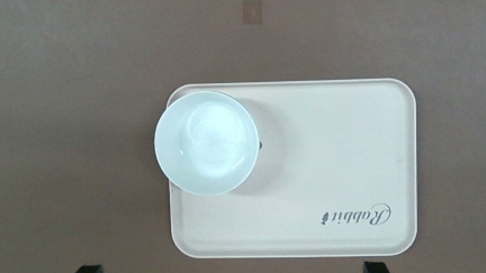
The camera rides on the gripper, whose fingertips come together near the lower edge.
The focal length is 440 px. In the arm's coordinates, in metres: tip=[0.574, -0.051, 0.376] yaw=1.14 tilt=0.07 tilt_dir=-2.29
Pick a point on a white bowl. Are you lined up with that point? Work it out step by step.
White bowl: pixel (206, 133)
Spot straight below the gripper: (274, 135)
Gap right in the picture ≈ -0.082 m
Gap up in the picture ≈ 0.006 m
Picture right, in the arm's axes = (cos(yaw), sin(yaw)) = (cos(1.14), sin(1.14)) = (0.418, 0.909)
Picture up, in the arm's axes = (-sin(yaw), cos(yaw)) = (-0.909, 0.418)
Move = gap right * picture right + gap up * picture up = -0.082 * (0.418, 0.909) + 0.006 * (-0.909, 0.418) = (-0.040, -0.072) m
Target = tip + move = (0.574, -0.051) + (-0.040, -0.072) = (0.534, -0.123) m
Length of the move = sqrt((-0.040)^2 + (-0.072)^2) = 0.082 m
Lined up (within 0.02 m)? 0.082 >= 0.02, so no
